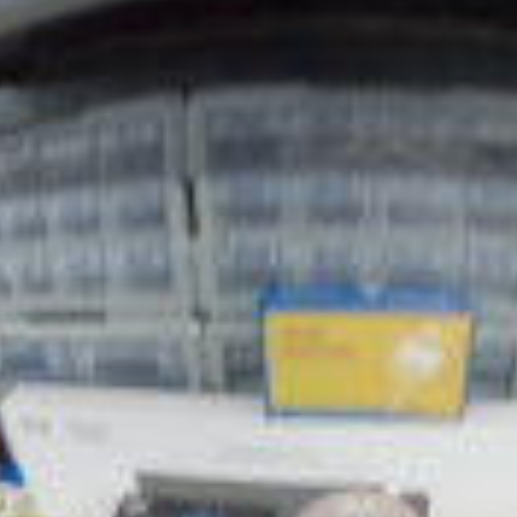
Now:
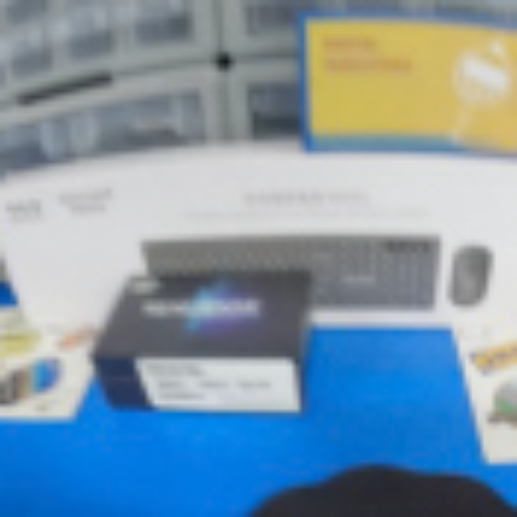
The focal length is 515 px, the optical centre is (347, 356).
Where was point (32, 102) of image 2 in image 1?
[37, 321]
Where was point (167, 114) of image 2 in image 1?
[154, 352]
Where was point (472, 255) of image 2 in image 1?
[412, 498]
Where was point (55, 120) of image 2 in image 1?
[58, 342]
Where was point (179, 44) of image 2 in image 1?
[162, 295]
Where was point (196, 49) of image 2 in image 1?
[177, 304]
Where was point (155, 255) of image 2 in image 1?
[146, 482]
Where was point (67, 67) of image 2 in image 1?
[66, 297]
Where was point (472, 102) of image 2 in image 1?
[408, 379]
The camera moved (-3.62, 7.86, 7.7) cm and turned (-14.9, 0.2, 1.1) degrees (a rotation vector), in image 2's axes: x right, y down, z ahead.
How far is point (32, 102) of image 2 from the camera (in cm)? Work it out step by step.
In image 1: (37, 321)
Lens distortion: too large to triangulate
Estimated depth: about 34.2 cm
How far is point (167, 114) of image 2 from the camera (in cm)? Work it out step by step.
In image 1: (154, 352)
Lens distortion: too large to triangulate
Estimated depth: about 35.5 cm
